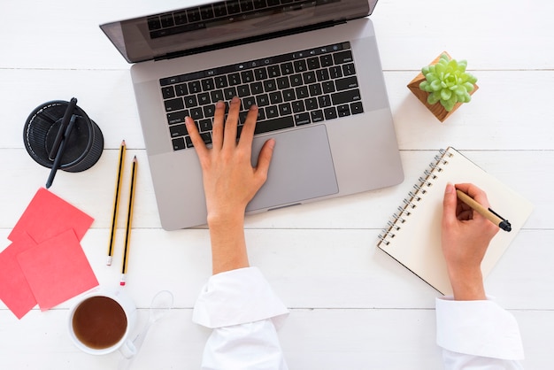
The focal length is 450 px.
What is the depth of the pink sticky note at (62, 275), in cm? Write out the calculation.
Edge pixels: (28, 283), (86, 256)
Actual size ≈ 11.6 cm
Apparent size = √((86 − 28)² + (283 − 256)²) = 64 px
Depth = focal length × actual size / apparent size = 450 × 11.6 / 64 = 81.6 cm
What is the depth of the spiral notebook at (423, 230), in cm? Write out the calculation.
Edge pixels: (493, 176), (418, 278)
Actual size ≈ 22.6 cm
Apparent size = √((493 − 418)² + (278 − 176)²) = 127 px
Depth = focal length × actual size / apparent size = 450 × 22.6 / 127 = 80.1 cm
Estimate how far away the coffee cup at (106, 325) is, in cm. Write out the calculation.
Edge pixels: (68, 319), (137, 319)
Actual size ≈ 11.4 cm
Apparent size = 137 − 68 = 69 px
Depth = focal length × actual size / apparent size = 450 × 11.4 / 69 = 74.3 cm
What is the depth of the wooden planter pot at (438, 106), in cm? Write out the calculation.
Edge pixels: (414, 95), (452, 58)
Actual size ≈ 9.4 cm
Apparent size = √((452 − 414)² + (95 − 58)²) = 53 px
Depth = focal length × actual size / apparent size = 450 × 9.4 / 53 = 79.8 cm
